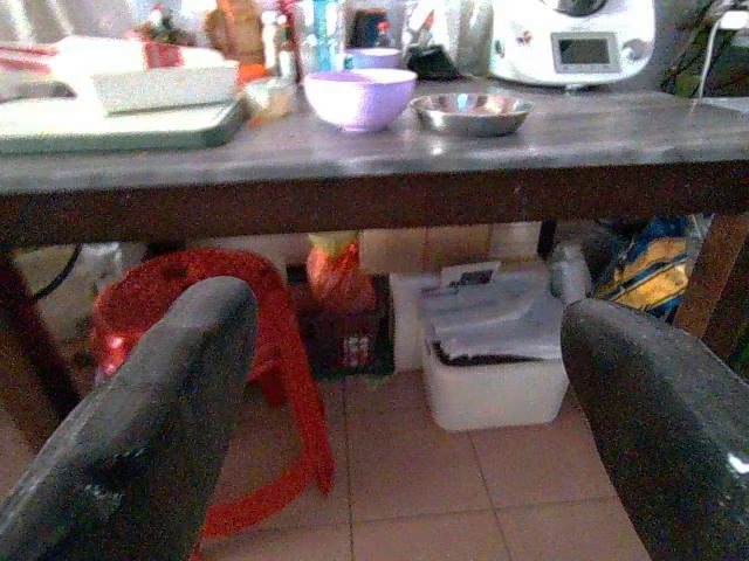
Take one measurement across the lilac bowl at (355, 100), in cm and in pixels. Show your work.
Real size ≈ 11.8 cm
Edges: (308, 103), (410, 98)
Apparent size = √((410 - 308)² + (103 - 98)²) = 102 px
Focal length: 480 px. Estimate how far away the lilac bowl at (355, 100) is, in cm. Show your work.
Depth = focal length · real size / apparent size = 480 · 11.8 / 102 = 55.5 cm
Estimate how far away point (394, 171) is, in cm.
47.1
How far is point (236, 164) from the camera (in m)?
0.470
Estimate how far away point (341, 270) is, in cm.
107.0
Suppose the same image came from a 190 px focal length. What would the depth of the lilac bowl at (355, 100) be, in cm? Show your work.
Depth = focal length · real size / apparent size = 190 · 11.8 / 102 = 22.0 cm
